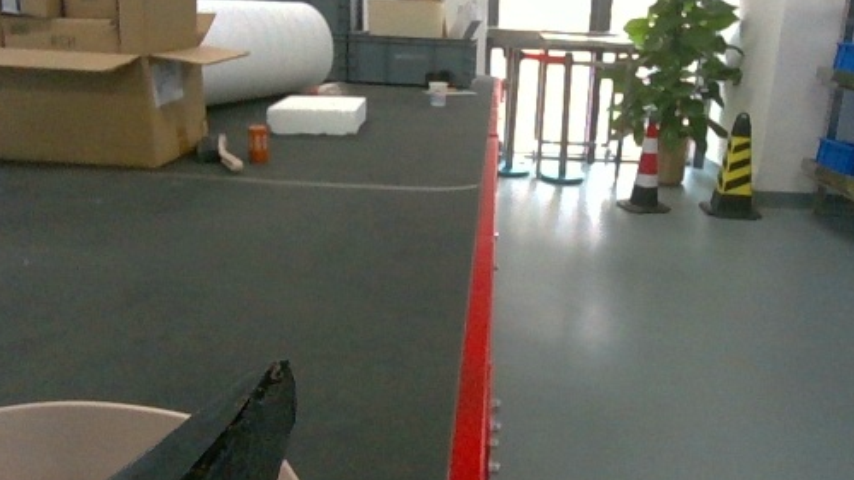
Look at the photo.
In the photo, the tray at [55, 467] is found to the left of the gripper.
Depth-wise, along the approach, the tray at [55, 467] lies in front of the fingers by 153 millimetres.
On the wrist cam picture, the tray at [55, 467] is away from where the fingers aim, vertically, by 211 millimetres down.
